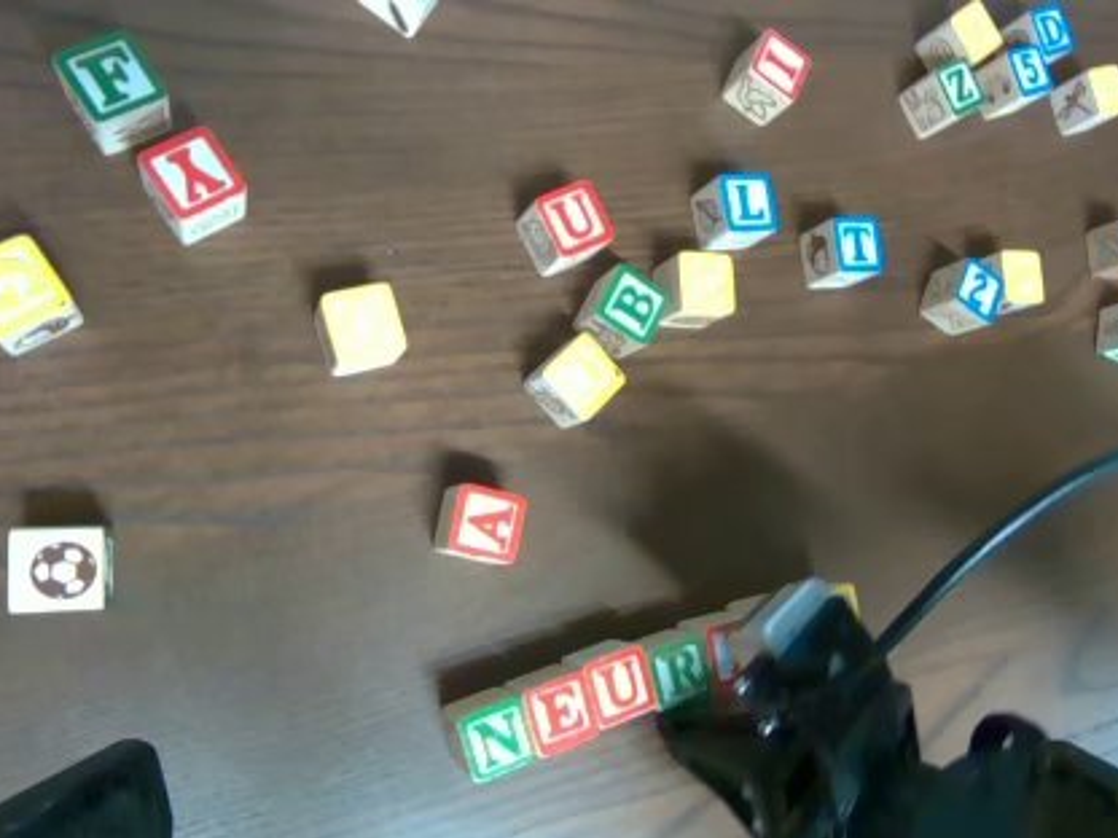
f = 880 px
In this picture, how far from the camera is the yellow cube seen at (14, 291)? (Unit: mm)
324 millimetres
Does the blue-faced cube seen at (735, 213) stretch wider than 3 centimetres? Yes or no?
Yes
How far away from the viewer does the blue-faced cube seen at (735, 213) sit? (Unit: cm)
43.6 centimetres
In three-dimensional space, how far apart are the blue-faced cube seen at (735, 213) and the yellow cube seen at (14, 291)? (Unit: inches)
12.4 inches
